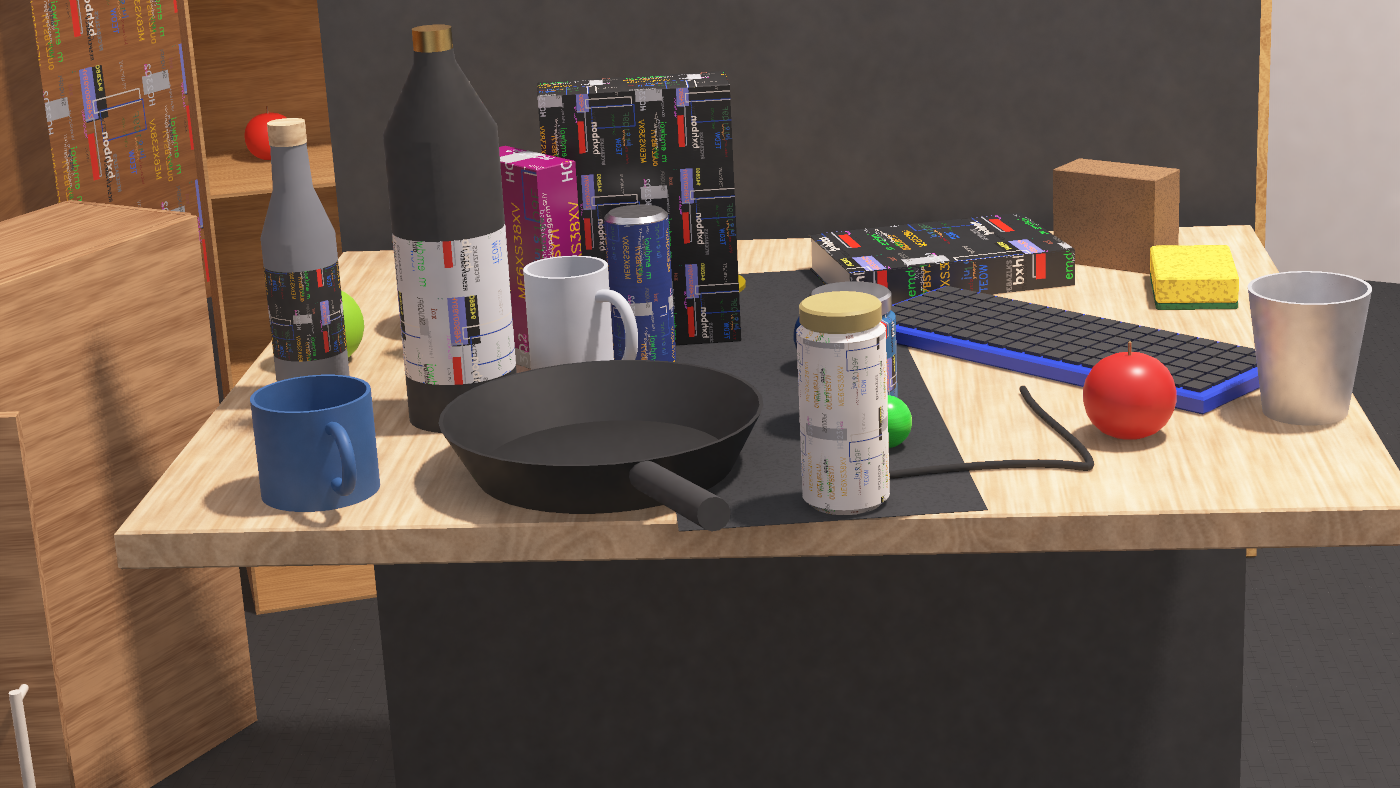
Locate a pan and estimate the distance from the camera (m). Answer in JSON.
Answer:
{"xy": [606, 431], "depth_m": 1.809}

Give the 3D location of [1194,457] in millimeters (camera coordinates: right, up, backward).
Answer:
(360, -46, -1705)

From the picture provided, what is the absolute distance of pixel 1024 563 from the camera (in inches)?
98.05

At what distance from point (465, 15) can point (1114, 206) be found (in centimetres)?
67.5

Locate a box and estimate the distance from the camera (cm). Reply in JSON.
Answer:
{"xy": [1115, 212], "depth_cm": 216.8}

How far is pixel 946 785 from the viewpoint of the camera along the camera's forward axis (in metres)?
2.581

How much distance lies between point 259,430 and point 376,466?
0.296 feet

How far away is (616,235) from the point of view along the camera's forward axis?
6.291 ft

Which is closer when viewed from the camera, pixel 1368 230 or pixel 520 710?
pixel 520 710

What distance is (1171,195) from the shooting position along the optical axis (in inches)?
85.28

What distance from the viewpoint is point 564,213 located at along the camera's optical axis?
6.347 ft

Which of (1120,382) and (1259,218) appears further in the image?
(1259,218)

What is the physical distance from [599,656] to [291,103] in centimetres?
118.3

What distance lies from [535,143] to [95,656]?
0.836 meters

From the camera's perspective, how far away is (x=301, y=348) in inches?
74.71

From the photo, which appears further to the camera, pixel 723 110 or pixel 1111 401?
pixel 723 110

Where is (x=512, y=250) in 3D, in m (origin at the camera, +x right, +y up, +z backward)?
(-0.157, 0.120, -1.959)

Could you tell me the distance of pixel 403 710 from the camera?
2.598m

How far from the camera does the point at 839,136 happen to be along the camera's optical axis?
2357 millimetres
